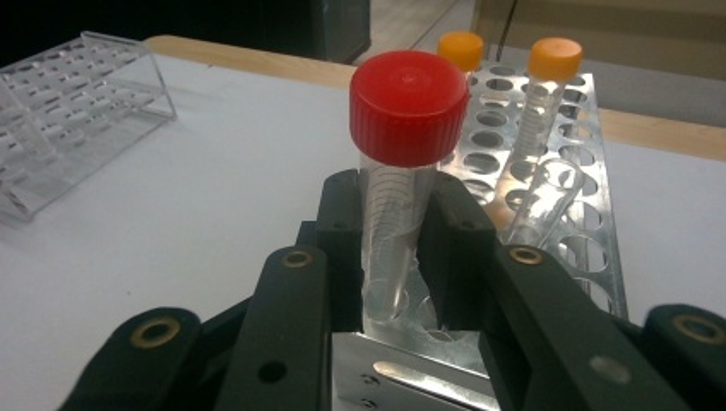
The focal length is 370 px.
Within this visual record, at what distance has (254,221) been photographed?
0.877ft

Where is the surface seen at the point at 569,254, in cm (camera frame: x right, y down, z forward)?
(8.3, 2.0, 14.9)

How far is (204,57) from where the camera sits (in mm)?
527

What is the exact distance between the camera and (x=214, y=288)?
22.7 centimetres

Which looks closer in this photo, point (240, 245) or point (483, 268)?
point (483, 268)

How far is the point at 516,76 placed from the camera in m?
0.265

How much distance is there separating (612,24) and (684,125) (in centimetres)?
103.2

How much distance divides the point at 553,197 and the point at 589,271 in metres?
0.042

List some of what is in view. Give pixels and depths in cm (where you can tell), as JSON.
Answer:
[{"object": "red-capped clear plastic tube", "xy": [396, 197]}, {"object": "perforated silver metal rack", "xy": [606, 250], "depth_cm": 15.0}]

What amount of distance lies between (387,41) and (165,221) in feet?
7.397

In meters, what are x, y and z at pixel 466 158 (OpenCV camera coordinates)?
(0.055, -0.025, 0.197)

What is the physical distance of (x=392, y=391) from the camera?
0.151 meters

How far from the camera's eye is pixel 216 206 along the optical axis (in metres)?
0.279

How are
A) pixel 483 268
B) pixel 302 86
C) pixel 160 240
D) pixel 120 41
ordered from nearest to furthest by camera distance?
pixel 483 268
pixel 160 240
pixel 120 41
pixel 302 86

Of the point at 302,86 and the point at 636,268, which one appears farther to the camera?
the point at 302,86

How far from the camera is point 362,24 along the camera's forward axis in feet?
6.133

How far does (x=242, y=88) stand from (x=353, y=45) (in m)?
1.591

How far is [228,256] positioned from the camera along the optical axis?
0.804 ft
